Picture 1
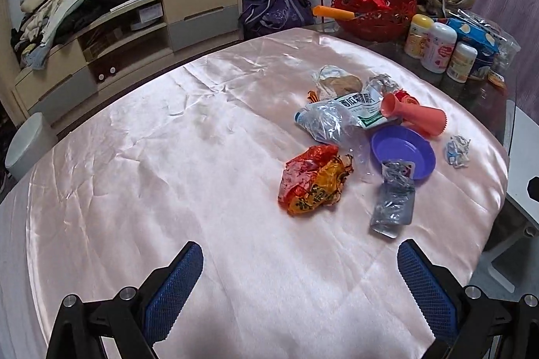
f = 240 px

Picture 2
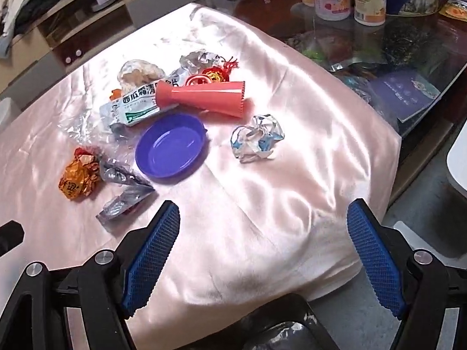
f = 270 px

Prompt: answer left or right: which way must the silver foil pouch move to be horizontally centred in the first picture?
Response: left

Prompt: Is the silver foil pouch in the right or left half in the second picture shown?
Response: left

